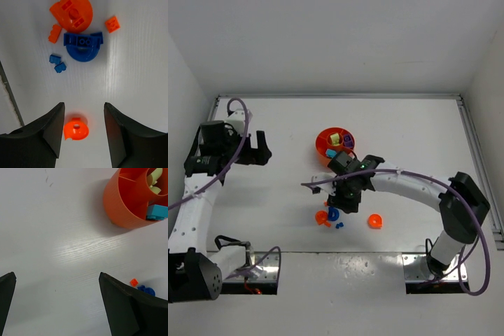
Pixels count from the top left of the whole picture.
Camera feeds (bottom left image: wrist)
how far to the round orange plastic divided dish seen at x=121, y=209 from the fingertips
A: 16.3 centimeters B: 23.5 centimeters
B
